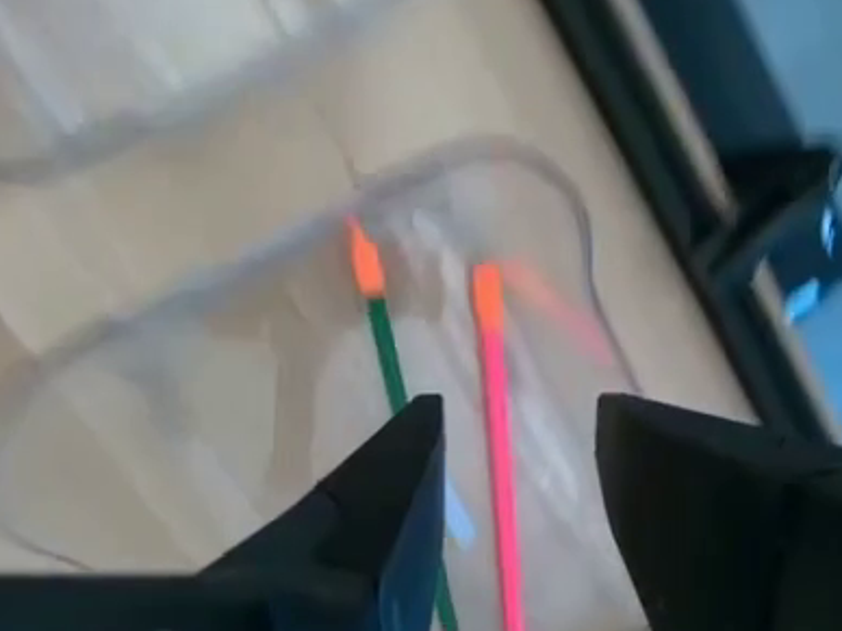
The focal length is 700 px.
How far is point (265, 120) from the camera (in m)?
0.271
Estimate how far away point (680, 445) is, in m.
0.079
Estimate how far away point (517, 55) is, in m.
0.287
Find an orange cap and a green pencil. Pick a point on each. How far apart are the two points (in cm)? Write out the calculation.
Orange cap: at (487, 295), depth ~ 29.7 cm
Green pencil: at (363, 248), depth ~ 28.4 cm
Difference across the image ~ 5.4 cm
Depth difference = 29.7 - 28.4 = 1.3 cm
Straight-line distance = sqrt(difference across the image**2 + depth difference**2) = sqrt(5.4**2 + 1.3**2) = 5.6 cm
